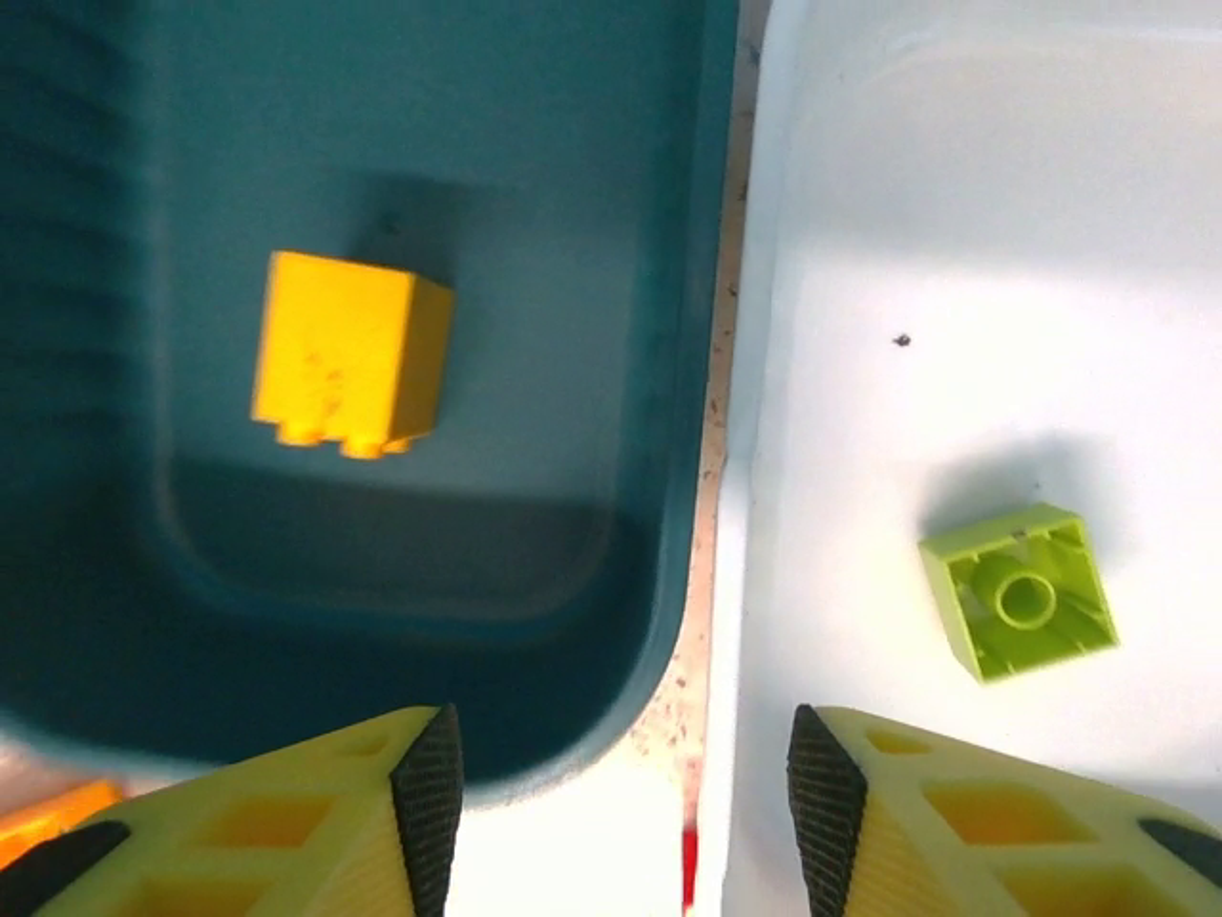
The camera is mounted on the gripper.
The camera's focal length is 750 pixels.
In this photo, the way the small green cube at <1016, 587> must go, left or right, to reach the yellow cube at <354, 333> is left.
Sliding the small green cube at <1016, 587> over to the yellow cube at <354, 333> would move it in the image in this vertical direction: up.
